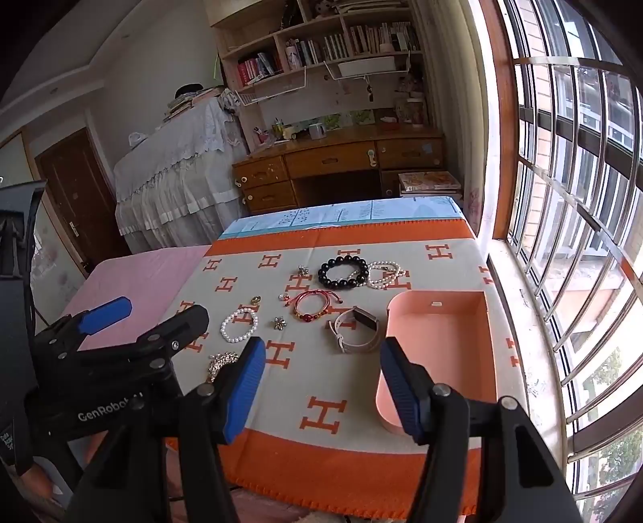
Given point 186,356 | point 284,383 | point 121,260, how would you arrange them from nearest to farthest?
point 284,383
point 186,356
point 121,260

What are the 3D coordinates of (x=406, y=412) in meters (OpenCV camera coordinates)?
(0.031, 0.049, 0.076)

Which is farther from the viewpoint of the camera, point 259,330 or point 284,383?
point 259,330

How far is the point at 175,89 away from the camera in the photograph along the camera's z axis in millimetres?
1221

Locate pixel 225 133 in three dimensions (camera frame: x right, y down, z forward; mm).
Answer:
(-629, -929, 1308)

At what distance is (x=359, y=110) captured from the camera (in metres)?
1.378

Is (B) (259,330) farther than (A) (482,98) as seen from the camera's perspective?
No

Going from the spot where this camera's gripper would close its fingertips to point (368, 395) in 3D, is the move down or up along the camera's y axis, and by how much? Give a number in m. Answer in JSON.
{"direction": "down", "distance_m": 0.105}

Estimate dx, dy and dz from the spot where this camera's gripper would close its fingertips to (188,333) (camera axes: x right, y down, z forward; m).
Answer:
(-0.077, -0.005, -0.007)

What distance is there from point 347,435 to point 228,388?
21.6cm

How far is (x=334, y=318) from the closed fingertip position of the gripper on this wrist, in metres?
0.243

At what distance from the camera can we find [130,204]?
5.356ft

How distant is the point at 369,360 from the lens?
30.4 centimetres

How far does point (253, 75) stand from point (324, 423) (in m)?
1.838

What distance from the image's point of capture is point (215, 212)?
1.477 m

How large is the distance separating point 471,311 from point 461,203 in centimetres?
77.3

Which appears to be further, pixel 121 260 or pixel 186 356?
pixel 121 260

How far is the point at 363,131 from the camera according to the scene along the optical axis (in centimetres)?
121.0

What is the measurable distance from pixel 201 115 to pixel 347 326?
1647 millimetres

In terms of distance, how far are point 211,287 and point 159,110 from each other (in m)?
1.952

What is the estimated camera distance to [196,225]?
5.082 ft

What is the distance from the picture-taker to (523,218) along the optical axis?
0.692m

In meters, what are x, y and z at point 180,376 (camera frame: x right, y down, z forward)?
(-0.241, 0.169, 0.344)

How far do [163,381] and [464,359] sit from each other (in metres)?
0.310

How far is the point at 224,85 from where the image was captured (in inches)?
45.17

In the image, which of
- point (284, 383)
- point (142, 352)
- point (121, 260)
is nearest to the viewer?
point (142, 352)

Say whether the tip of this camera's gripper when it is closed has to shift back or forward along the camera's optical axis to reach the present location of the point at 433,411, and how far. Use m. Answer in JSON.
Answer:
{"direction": "back", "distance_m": 0.060}
